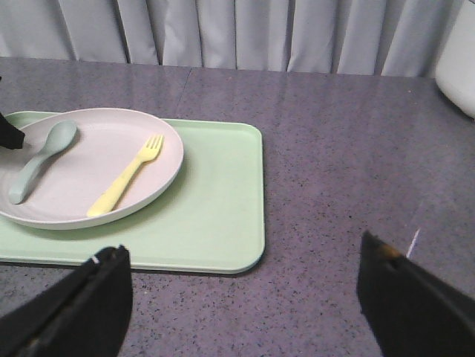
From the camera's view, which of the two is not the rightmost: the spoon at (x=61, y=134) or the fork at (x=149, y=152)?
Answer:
the spoon
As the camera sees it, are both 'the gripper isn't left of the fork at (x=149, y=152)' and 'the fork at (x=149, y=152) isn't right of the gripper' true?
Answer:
yes
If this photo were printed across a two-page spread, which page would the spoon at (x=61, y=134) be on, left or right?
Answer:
left
